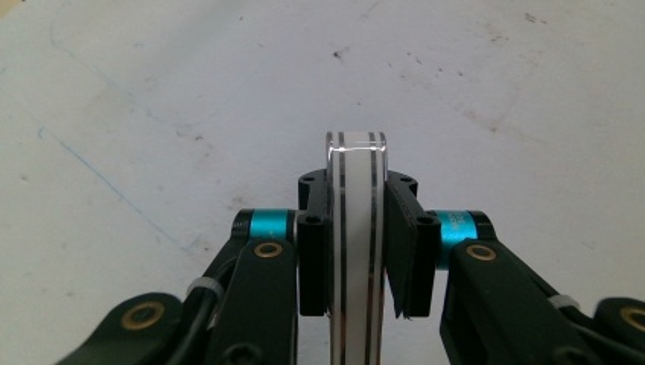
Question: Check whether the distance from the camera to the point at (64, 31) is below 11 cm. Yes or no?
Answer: No

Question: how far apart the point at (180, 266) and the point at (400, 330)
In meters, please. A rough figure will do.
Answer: Roughly 0.13 m.

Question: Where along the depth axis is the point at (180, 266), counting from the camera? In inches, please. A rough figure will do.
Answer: Close to 8 in.

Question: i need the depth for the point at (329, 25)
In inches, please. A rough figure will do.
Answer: Maybe 10 in.

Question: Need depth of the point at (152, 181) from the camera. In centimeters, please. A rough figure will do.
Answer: About 21 cm from the camera.

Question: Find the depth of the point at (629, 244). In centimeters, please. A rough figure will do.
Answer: I'd say 19 cm.

